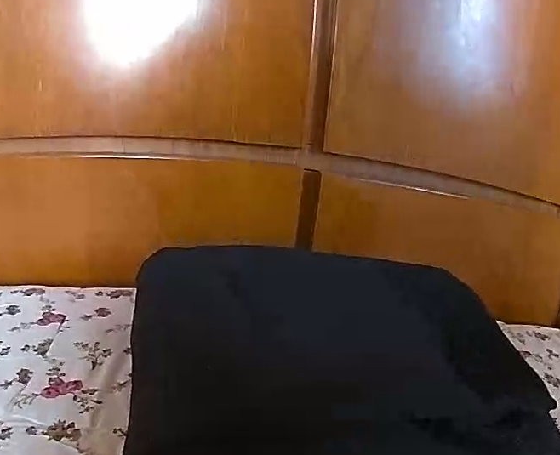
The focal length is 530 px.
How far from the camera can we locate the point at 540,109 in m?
0.587

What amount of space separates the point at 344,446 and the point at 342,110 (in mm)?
386

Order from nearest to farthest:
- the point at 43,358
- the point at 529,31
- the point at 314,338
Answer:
1. the point at 314,338
2. the point at 43,358
3. the point at 529,31

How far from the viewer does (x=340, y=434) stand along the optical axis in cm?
26.7

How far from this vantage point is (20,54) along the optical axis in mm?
493

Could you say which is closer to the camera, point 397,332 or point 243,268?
point 397,332

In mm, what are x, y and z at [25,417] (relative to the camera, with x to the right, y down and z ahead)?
(-172, 124, 307)

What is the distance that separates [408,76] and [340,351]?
360mm

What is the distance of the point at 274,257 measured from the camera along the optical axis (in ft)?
1.410

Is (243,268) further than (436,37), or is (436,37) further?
(436,37)

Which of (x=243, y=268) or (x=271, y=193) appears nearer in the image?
(x=243, y=268)

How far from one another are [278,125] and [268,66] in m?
0.065

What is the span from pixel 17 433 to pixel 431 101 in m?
0.525

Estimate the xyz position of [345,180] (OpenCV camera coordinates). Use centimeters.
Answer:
(7.3, -5.4, 58.2)

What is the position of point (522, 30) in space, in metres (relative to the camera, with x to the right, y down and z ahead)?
(0.298, -0.256, 0.556)

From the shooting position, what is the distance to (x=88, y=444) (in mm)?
291

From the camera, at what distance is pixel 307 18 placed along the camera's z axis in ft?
1.739

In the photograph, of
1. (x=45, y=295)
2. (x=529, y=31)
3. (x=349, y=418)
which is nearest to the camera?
(x=349, y=418)

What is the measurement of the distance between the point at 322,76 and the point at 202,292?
29.8 cm

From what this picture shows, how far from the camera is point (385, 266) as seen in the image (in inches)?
17.44

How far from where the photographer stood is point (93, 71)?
51.2 cm

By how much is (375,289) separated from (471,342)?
0.085m

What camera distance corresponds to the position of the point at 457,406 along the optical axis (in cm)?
29.0
